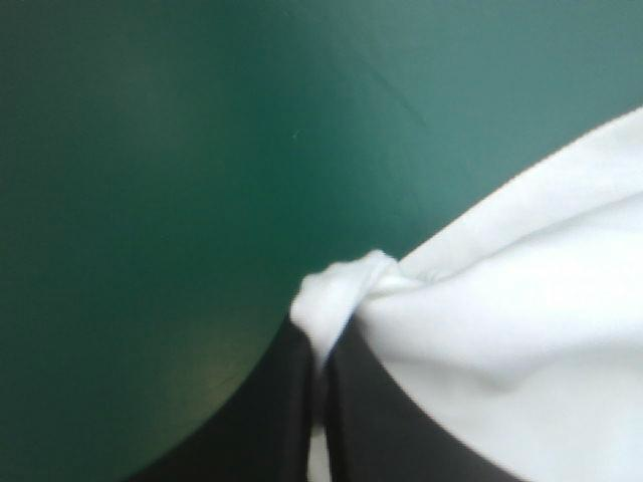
Q: Checking: how far is the surface at x=350, y=118 from my camera right now, in cm?
A: roughly 17.2 cm
Q: What distance separates the surface at x=350, y=118 from the surface at x=311, y=219, in cm?
A: roughly 3.7 cm
Q: How far is the surface at x=475, y=75 away from the surface at x=516, y=464, in cm?
A: roughly 11.7 cm
Q: The surface at x=65, y=357: more than 30 cm from the lens or not? Answer yes or no.
A: no
Q: How far apart are the surface at x=353, y=69 and the surface at x=284, y=393 in real space, point to point, in cm?
A: roughly 12.4 cm
Q: In this image, is the surface at x=284, y=393 over 4 cm away from the camera? Answer yes or no.
A: yes
